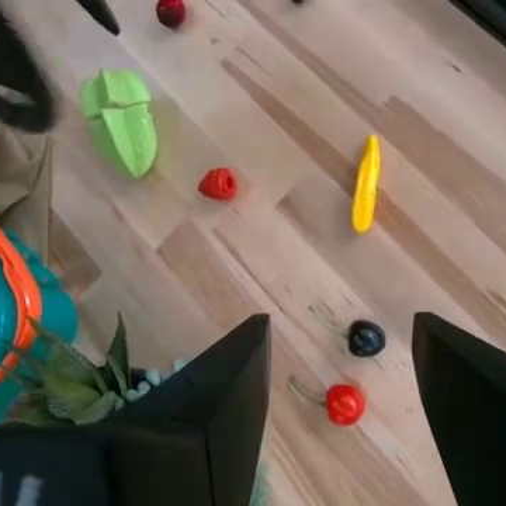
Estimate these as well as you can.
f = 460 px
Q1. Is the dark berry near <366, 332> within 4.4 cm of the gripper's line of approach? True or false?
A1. false

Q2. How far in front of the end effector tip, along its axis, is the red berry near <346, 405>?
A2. about 14.3 cm

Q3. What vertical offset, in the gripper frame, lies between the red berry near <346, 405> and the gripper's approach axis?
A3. 13.8 cm down

